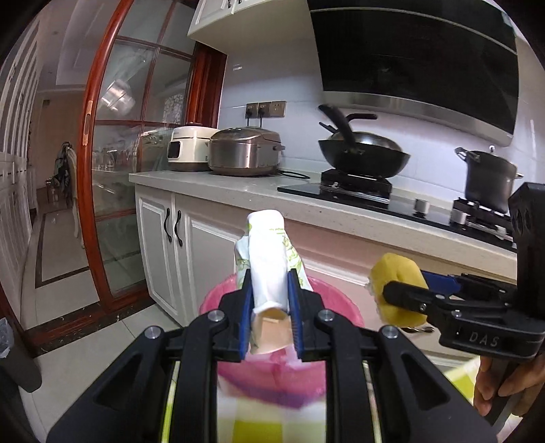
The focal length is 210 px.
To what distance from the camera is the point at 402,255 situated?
0.33 metres

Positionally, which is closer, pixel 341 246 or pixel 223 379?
pixel 223 379

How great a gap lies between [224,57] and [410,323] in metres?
1.57

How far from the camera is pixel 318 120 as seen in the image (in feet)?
2.96

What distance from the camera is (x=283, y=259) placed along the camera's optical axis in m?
0.12

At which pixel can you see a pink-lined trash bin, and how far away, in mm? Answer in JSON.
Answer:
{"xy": [344, 307], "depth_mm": 309}

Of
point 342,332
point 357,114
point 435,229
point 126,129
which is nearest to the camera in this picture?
point 342,332

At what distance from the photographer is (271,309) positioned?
10.0cm

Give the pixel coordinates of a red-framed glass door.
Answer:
(112, 170)

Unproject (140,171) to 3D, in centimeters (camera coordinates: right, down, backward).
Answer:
(-74.6, -30.2, -99.9)

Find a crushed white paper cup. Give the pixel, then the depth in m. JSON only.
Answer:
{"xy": [267, 262], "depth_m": 0.117}

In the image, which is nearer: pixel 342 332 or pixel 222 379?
pixel 342 332

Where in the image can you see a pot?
[491,177]

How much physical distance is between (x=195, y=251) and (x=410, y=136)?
965mm

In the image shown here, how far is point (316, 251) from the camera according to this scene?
1.411 feet

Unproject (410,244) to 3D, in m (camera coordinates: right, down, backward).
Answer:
(0.235, 0.034, -0.301)

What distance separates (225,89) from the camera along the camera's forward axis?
3.709ft

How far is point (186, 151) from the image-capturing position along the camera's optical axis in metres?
0.87

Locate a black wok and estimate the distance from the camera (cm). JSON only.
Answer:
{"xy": [364, 153], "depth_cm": 48.3}

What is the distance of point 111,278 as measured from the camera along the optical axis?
0.93m

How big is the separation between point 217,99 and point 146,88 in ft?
1.56

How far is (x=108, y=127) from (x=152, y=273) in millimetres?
790

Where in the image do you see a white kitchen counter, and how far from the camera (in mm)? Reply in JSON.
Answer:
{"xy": [238, 191], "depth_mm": 470}
